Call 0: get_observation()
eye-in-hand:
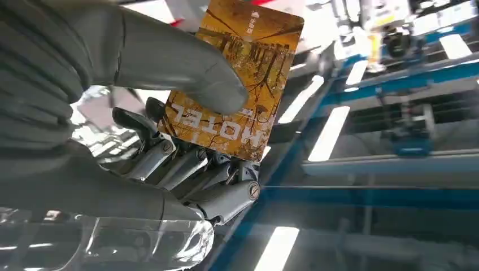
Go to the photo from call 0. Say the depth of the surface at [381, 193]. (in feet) 7
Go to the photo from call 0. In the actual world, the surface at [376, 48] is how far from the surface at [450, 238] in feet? 5
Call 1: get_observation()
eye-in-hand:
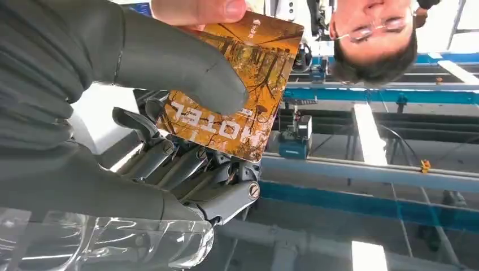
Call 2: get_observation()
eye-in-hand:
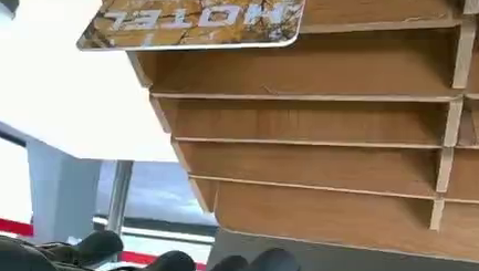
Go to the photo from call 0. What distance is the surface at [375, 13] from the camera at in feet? 5
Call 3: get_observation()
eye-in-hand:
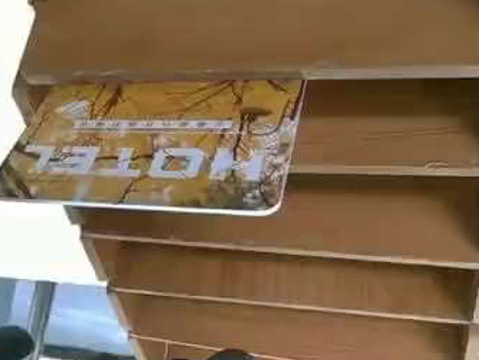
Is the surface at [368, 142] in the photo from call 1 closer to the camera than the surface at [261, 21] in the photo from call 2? No.
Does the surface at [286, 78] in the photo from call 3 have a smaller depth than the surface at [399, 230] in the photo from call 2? Yes.
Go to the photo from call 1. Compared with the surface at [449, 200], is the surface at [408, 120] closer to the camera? No.
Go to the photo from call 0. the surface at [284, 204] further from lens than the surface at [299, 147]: No.
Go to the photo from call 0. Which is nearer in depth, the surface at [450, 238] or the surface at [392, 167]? surface at [450, 238]
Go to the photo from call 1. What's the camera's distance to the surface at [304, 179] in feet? 8
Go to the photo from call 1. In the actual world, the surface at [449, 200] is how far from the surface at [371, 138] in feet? 3
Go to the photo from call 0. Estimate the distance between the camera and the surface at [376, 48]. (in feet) 6
